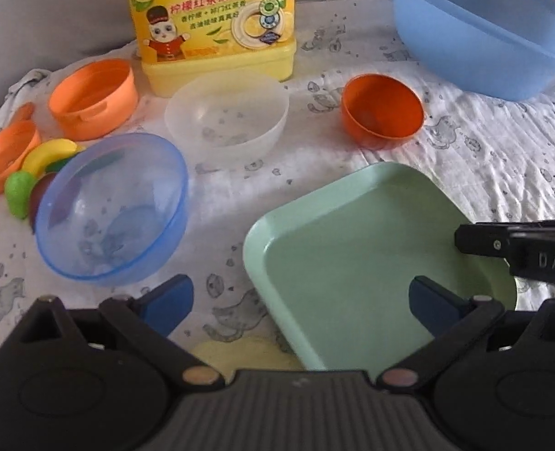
### I want to know how far pixel (442, 98) is from pixel (544, 103).
a) 15.6 centimetres b) 26.2 centimetres
a

### For pixel (442, 98) and pixel (476, 273), which is farther from the camera?
a) pixel (442, 98) b) pixel (476, 273)
a

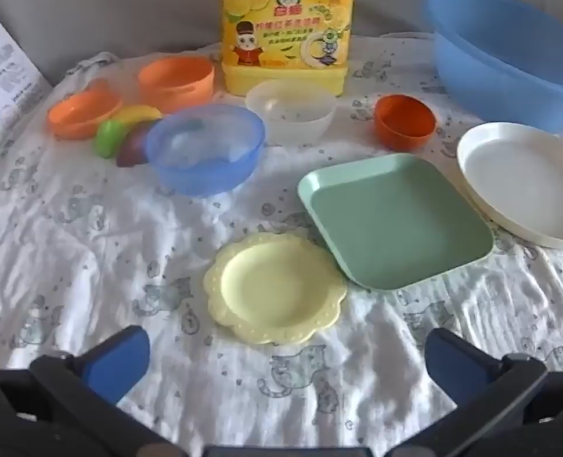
### I want to know how far pixel (252, 41) is from pixel (332, 303).
a) 15.6 centimetres b) 128.9 centimetres c) 31.6 centimetres d) 63.8 centimetres
c

### For pixel (223, 172) and pixel (332, 303), which is farther from the camera?
a) pixel (332, 303) b) pixel (223, 172)
b

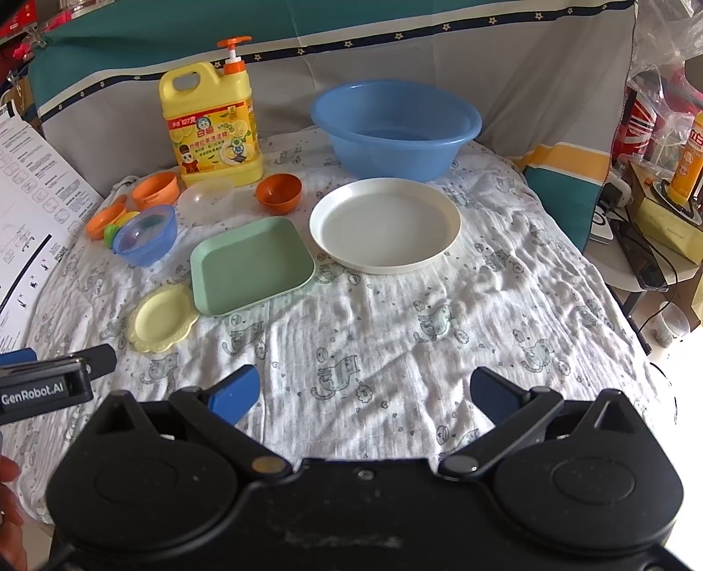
### I want to know how far pixel (128, 330) is from pixel (327, 250).
a) 12.4 centimetres b) 2.9 centimetres c) 25.8 centimetres d) 6.0 centimetres
c

### For pixel (435, 283) and pixel (447, 137), which is farther from the camera?
a) pixel (447, 137) b) pixel (435, 283)
a

